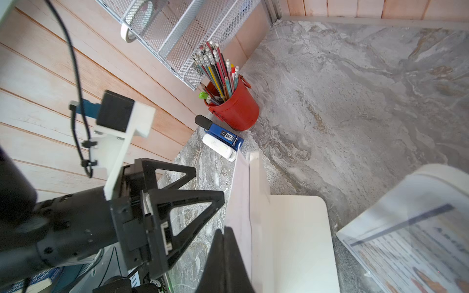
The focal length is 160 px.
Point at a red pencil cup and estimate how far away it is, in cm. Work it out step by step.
Pixel: (238, 111)
Opposite edges: (219, 118), (252, 96)
Apparent span = √((252 - 219)² + (118 - 96)²) = 40 px
True span ≈ 8.8 cm
Distance from the camera = focal length × true span / apparent span = 160 × 8.8 / 40 = 35.2 cm
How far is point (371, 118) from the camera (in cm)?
28.4
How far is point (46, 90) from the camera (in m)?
0.363
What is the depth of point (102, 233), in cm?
14.4
